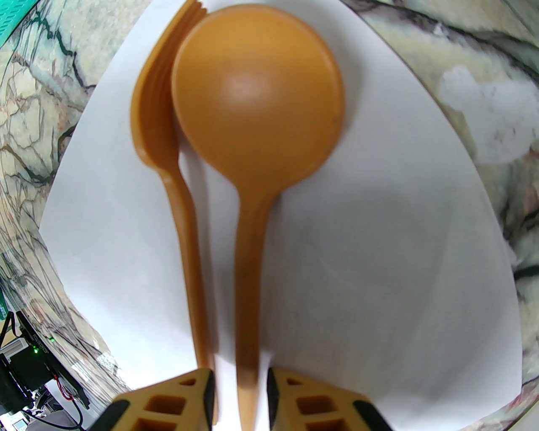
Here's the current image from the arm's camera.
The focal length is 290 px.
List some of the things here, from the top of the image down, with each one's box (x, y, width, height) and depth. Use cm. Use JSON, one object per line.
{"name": "white paper sheet", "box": [40, 0, 481, 431], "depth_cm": 6.4}
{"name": "orange ladle", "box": [131, 0, 84, 371], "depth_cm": 6.7}
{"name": "orange ladle", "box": [172, 5, 172, 426], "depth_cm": 5.2}

